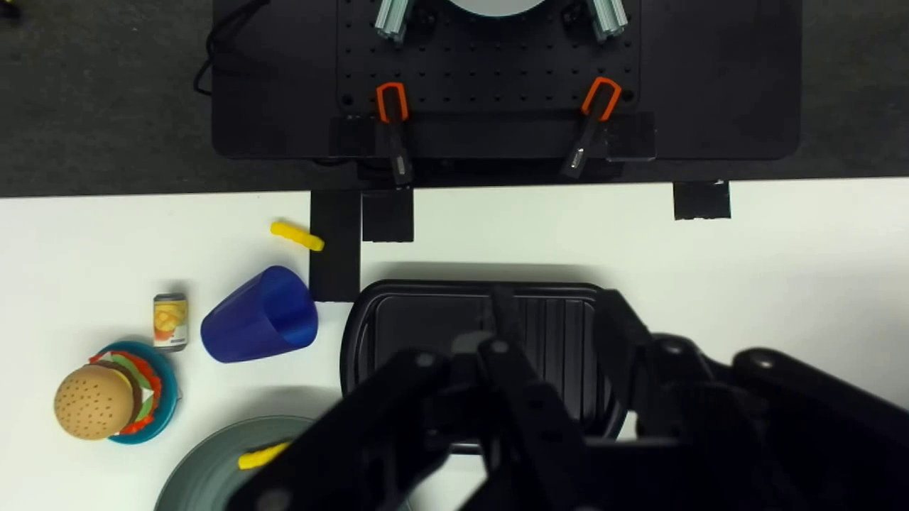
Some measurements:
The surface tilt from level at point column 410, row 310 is 3°.
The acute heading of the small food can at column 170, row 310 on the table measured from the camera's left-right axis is 90°.
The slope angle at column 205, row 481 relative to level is 35°.
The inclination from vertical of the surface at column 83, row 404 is 85°.
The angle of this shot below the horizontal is 84°.
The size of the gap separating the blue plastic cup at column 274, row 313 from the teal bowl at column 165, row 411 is 73 millimetres.
